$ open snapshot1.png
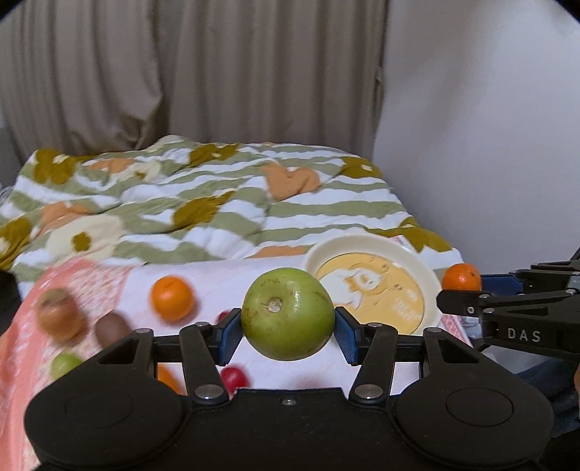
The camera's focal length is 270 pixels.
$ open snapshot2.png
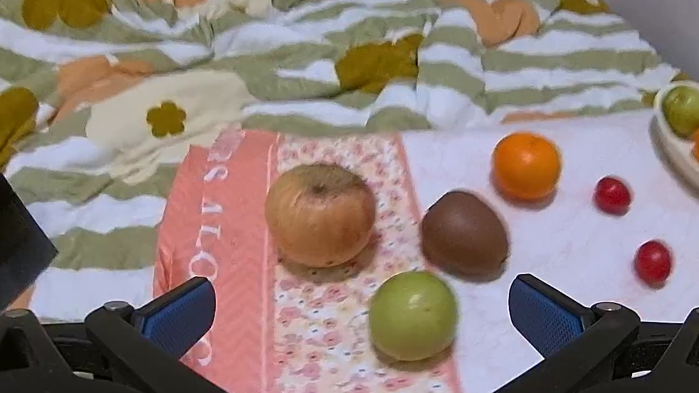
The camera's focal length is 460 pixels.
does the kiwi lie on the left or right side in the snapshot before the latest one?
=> left
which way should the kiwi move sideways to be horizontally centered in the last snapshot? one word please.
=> left
